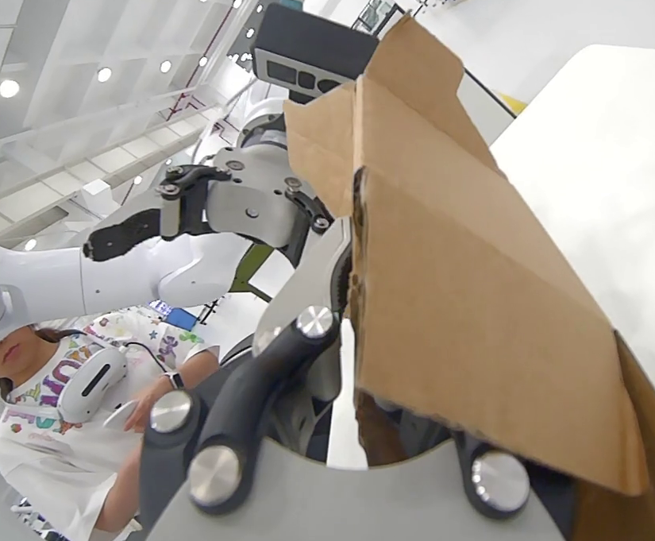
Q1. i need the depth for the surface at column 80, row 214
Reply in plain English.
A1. The camera is separated from the surface at column 80, row 214 by 5.612 m.

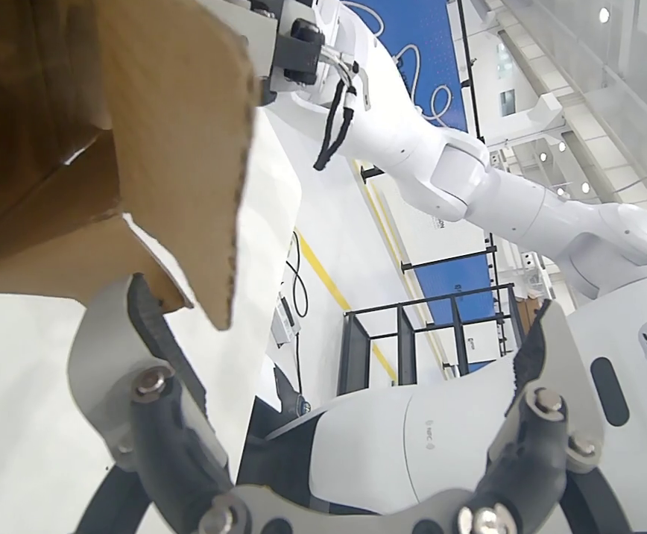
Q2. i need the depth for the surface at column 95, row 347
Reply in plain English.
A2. The camera is separated from the surface at column 95, row 347 by 0.086 m.

